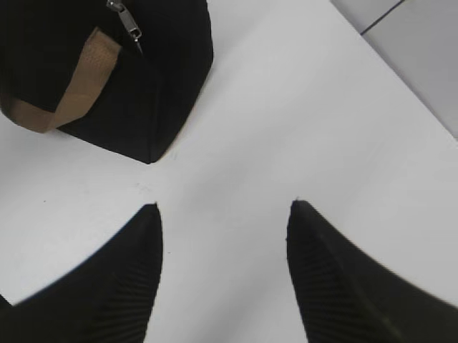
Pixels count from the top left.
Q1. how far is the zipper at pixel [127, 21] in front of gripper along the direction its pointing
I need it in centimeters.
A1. around 18.7cm

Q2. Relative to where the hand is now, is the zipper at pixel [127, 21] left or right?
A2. left

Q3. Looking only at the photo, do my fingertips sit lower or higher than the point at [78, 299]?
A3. higher

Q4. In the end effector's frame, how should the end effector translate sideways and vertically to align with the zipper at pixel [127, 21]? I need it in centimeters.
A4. left: 7.2cm, up: 5.7cm

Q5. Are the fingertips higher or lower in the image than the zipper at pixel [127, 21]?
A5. lower

